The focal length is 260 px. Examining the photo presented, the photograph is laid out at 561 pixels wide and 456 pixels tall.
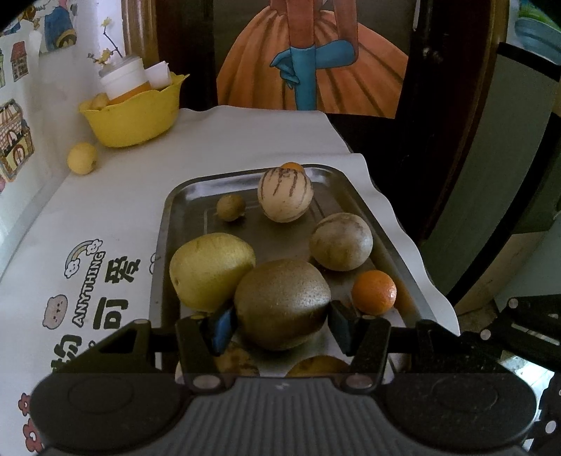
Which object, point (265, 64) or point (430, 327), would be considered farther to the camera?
point (265, 64)

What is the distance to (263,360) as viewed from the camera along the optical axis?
0.527 feet

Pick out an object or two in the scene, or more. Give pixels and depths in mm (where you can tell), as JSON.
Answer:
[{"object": "small lemon", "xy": [82, 157], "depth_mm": 302}, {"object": "big yellow fruit", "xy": [210, 268], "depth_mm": 150}, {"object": "small olive-brown fruit", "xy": [230, 207], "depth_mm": 240}, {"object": "white-lidded jar", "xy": [122, 82], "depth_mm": 302}, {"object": "yellow bowl", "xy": [129, 118], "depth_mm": 320}, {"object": "small orange fruit", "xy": [292, 166]}]

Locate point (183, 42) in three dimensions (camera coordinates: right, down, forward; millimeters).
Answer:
(-273, -559, 522)

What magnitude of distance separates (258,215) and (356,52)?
2.230ft

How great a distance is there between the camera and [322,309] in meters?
0.14

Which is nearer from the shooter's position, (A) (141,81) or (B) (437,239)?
(A) (141,81)

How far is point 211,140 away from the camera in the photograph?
1.275ft

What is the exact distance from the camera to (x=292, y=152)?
361 millimetres

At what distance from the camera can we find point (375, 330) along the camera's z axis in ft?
0.29

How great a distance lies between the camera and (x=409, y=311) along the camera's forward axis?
0.18 meters

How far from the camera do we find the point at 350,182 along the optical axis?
281 millimetres

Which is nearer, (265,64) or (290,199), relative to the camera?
(290,199)

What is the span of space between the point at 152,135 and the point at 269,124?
0.687 feet

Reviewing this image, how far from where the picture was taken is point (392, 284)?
0.574ft

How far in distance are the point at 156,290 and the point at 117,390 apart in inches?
5.66

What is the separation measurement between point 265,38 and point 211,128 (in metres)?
0.39

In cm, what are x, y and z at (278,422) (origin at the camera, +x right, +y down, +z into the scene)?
(-0.1, 3.7, 4.5)
